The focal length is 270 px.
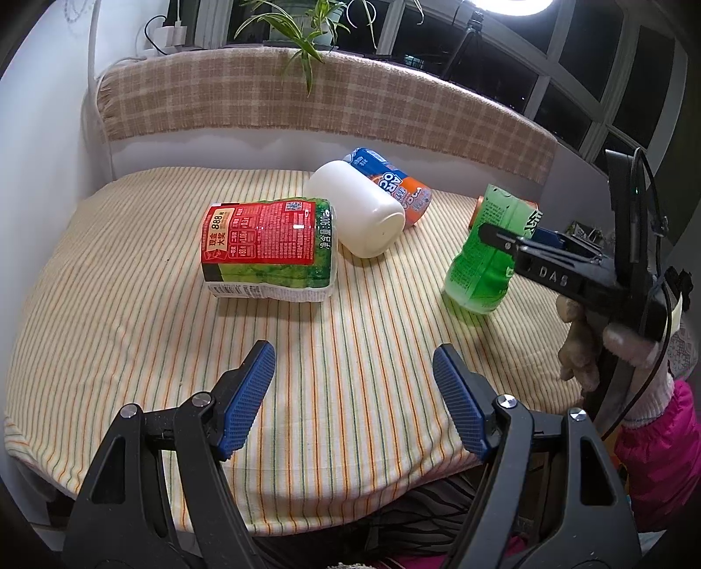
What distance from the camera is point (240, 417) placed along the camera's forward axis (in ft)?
0.24

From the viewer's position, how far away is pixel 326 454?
150 millimetres

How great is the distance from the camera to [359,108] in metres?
0.36

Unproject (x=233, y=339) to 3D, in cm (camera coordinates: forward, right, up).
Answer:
(19.2, -9.2, -4.8)

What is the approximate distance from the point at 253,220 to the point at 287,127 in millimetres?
277

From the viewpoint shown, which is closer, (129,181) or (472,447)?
(472,447)

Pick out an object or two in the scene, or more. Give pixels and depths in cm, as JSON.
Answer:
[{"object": "green cup", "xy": [486, 258], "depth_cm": 21.6}, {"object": "white cup", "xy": [355, 215], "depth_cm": 24.4}, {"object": "blue-and-orange bottle", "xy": [394, 186], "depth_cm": 30.5}]

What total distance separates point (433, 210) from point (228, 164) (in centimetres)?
34.5

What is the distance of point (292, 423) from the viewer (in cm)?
16.1

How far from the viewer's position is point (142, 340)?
0.17 metres

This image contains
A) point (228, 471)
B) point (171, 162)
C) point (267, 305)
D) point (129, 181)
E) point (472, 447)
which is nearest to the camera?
point (472, 447)

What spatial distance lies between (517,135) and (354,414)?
1.829 feet

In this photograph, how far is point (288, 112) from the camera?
34.8 cm

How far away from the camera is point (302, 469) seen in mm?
140

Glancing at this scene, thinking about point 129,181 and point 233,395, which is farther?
point 129,181

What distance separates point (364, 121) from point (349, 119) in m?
0.02

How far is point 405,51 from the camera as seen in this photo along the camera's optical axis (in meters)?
0.82

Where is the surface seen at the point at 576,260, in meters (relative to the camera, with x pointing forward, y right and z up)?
(0.135, 0.151, 0.011)
